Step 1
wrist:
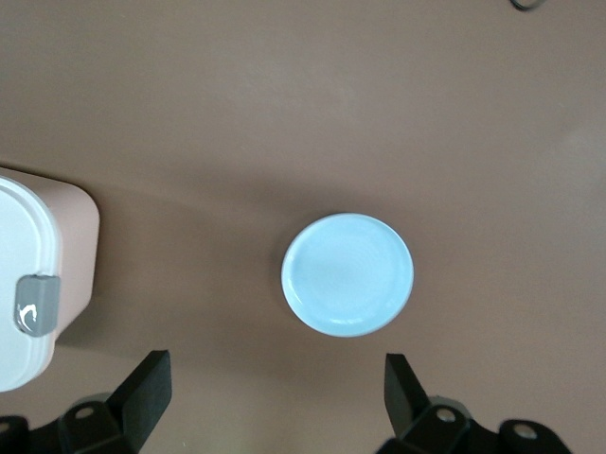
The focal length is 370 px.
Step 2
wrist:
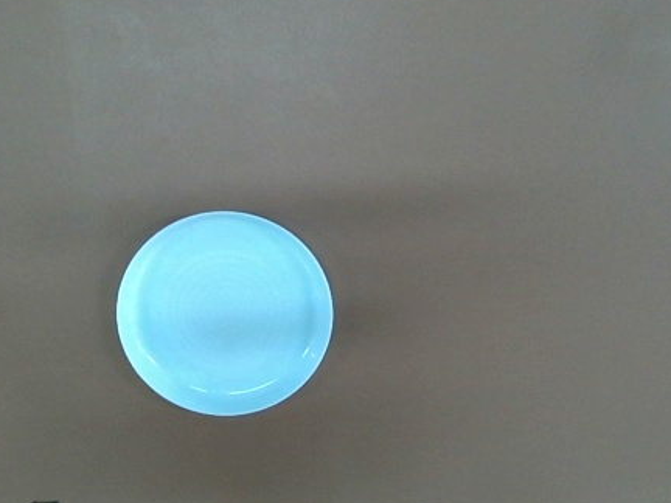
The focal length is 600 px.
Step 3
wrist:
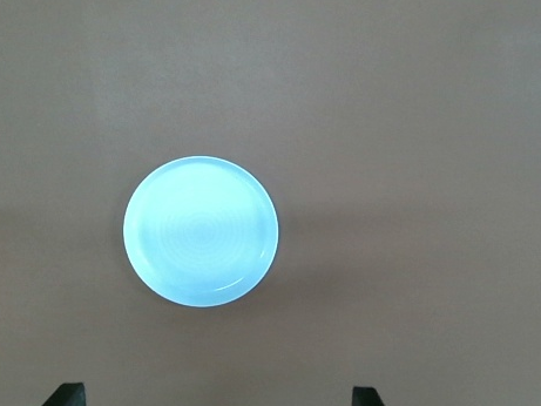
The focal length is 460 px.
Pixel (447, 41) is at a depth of 0.55 meters.
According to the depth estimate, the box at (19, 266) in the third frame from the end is 0.36 meters from the camera.
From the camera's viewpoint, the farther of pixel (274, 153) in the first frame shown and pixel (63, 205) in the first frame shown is pixel (274, 153) in the first frame shown.
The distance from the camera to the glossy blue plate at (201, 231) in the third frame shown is 0.55 meters.
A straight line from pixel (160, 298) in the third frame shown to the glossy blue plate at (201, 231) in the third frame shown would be 0.10 meters long.
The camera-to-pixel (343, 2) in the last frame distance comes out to 0.53 meters.
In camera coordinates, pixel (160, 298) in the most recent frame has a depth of 0.56 meters.
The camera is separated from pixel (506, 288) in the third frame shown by 0.60 meters.
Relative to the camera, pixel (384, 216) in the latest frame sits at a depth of 0.57 meters.
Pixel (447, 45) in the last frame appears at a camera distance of 0.55 meters.
